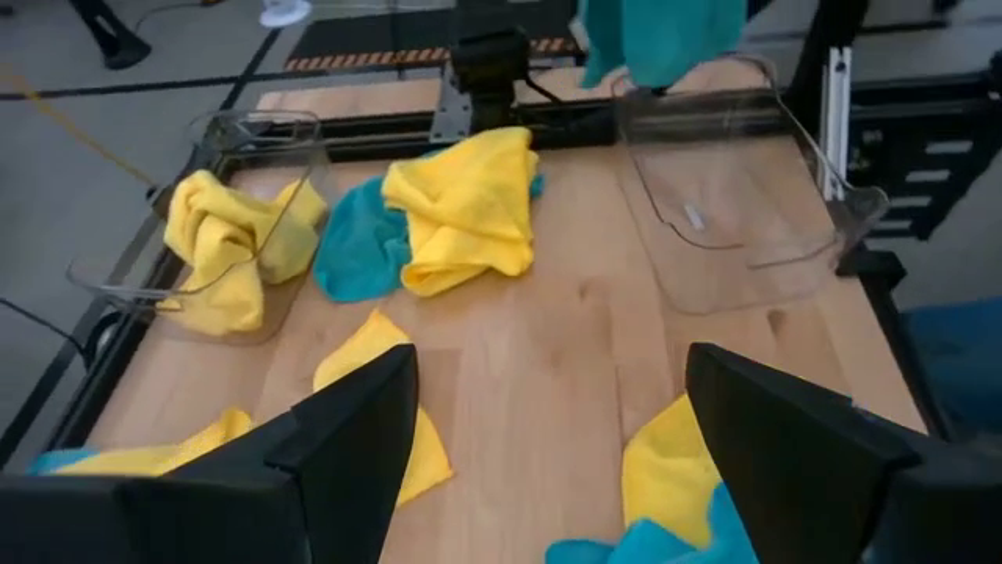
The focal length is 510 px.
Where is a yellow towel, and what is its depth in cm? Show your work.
Position in the image: (224, 224)
Edges: (235, 330), (247, 196)
Apparent span = sqrt((247 - 235)^2 + (330 - 196)^2) = 135 px
Physical span: about 13.0 cm
Depth = focal length * physical span / apparent span = 510 * 13.0 / 135 = 49.1 cm
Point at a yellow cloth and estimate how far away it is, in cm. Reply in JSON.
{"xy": [457, 188], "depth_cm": 52.5}
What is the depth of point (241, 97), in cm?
255.7
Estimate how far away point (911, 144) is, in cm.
59.1
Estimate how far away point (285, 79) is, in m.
2.598
